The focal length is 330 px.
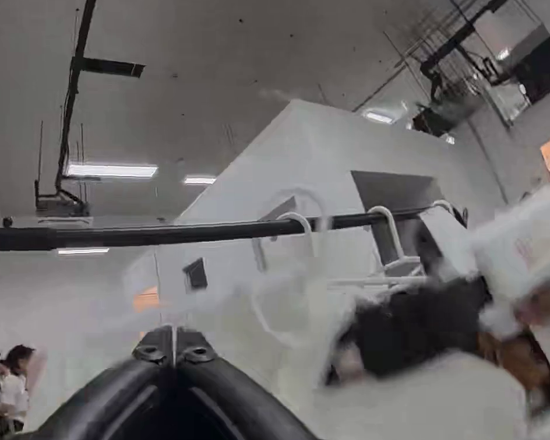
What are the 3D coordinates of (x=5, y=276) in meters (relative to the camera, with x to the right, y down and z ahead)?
(-6.332, 1.594, 6.082)

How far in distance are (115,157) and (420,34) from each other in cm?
659.0

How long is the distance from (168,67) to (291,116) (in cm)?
280.9

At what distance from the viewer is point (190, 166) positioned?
729.7 centimetres

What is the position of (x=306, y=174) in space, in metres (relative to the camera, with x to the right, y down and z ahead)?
(0.292, -0.399, 2.980)

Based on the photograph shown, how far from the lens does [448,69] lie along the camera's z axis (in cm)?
470.0

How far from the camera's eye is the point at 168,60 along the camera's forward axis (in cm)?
455.5

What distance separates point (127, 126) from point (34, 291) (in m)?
4.755

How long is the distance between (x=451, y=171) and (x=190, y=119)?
466.3 centimetres

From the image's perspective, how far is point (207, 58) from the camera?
4790 mm

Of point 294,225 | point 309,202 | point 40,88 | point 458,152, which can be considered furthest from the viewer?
point 458,152

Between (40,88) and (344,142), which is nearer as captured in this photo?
(344,142)

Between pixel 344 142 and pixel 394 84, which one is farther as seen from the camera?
pixel 394 84

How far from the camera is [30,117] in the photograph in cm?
442.5

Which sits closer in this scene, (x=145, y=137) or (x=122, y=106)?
(x=122, y=106)

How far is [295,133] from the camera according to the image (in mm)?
3060

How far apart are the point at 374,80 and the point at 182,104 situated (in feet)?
12.638

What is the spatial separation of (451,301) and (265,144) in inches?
131.00

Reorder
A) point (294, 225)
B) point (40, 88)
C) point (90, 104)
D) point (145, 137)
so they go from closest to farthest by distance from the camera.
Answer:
1. point (294, 225)
2. point (40, 88)
3. point (90, 104)
4. point (145, 137)

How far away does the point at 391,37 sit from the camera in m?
5.325

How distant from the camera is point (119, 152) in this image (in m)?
6.144

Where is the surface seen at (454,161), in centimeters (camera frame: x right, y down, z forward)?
(301.1, -85.3, 503.1)

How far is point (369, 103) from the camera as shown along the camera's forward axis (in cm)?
627.8
